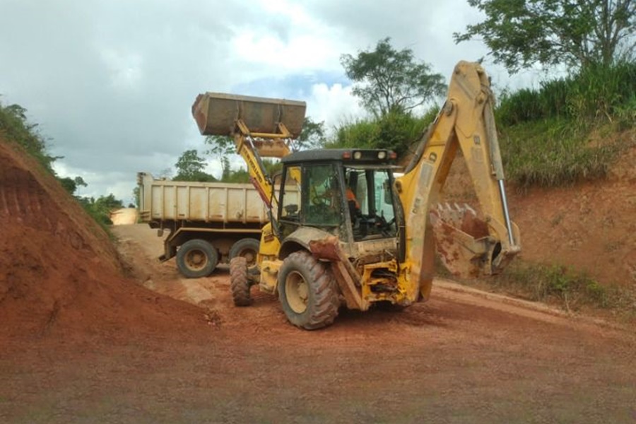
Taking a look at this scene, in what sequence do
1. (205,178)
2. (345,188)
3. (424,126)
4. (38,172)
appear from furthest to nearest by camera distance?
1. (205,178)
2. (424,126)
3. (38,172)
4. (345,188)

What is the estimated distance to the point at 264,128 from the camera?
446 inches

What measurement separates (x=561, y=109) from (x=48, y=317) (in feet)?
40.8

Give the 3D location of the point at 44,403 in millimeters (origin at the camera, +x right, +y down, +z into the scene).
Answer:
(-1996, 1402, 4371)

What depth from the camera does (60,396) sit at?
14.9 feet

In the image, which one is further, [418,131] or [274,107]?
[418,131]

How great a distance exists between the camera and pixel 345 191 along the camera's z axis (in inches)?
285

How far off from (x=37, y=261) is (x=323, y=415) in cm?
468

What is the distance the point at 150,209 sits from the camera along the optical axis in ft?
44.2

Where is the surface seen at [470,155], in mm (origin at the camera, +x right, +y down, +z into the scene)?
(1620, -602, 6336)

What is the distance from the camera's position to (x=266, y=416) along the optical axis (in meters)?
4.23

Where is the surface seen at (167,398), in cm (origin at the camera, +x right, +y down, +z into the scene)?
(-114, 142, 456)

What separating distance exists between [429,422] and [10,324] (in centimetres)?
442

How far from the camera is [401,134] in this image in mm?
18766

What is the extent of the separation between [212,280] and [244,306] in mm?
4259

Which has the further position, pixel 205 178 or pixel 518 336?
pixel 205 178

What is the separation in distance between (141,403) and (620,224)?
30.3 ft

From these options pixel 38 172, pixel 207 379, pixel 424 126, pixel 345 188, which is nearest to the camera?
pixel 207 379

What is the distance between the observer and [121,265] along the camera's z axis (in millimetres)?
12805

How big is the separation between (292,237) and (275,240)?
43.8 inches

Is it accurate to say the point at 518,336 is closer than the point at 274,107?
Yes

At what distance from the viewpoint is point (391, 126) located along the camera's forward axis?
18.9 meters

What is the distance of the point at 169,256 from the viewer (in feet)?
46.1
